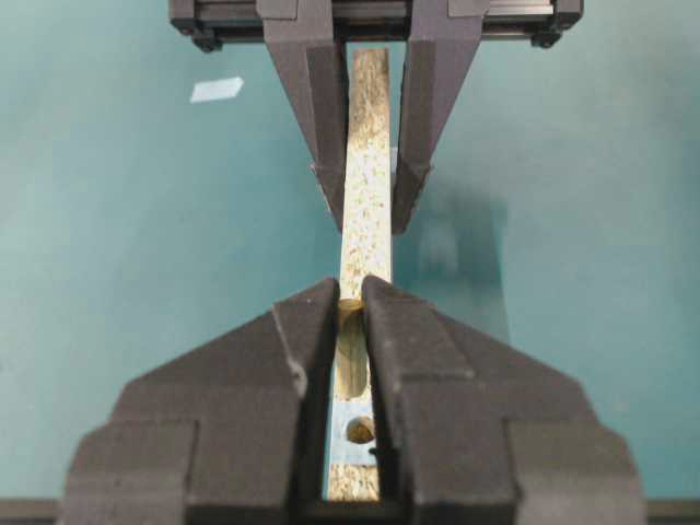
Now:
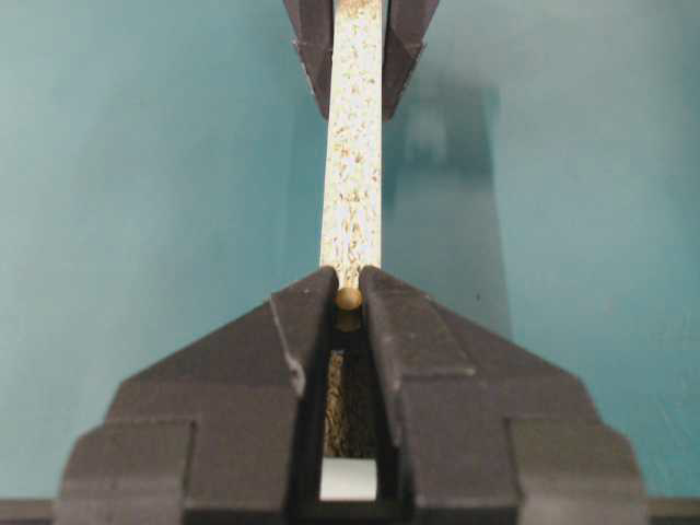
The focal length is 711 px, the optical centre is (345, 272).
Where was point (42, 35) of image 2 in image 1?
[137, 303]
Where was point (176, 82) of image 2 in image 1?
hidden
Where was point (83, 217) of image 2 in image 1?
hidden
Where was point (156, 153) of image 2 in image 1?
hidden
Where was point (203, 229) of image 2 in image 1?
hidden
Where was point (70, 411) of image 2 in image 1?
out of view
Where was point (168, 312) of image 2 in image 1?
out of view
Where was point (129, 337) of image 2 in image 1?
out of view
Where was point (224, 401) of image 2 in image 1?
on the gripper
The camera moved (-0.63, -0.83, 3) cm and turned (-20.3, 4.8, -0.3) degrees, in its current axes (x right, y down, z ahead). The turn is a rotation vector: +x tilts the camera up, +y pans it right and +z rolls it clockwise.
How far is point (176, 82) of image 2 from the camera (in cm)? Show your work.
In image 1: hidden, so can't triangulate
Depth ≈ 22.6 cm
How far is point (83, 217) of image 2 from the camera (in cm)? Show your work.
In image 1: hidden, so can't triangulate
Depth ≈ 20.4 cm
